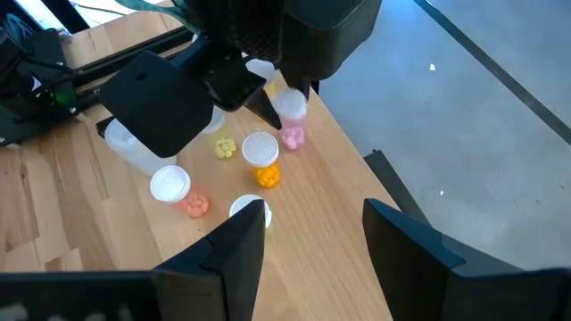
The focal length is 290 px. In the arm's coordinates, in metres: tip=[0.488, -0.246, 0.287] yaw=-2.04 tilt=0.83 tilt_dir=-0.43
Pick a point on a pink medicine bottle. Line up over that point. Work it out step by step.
Pink medicine bottle: at (173, 190)
Going straight down, the gripper lands at: (311, 262)
Error right in the image ≈ -0.094 m
Error up in the image ≈ 0.037 m
Image right, in the arm's axes = (cos(yaw), sin(yaw)) = (cos(-2.04), sin(-2.04)) = (-0.452, -0.892)
Image up, in the arm's axes = (-sin(yaw), cos(yaw)) = (0.892, -0.452)
Move = error right · image right + error up · image up = -0.094 · (-0.452, -0.892) + 0.037 · (0.892, -0.452) = (0.075, 0.067) m
New position = tip + move = (0.488, -0.246) + (0.075, 0.067) = (0.563, -0.179) m
Distance to move = √(0.075² + 0.067²) = 0.101 m
Lined up to begin with (within 0.02 m)? 0.101 ≥ 0.02, so no
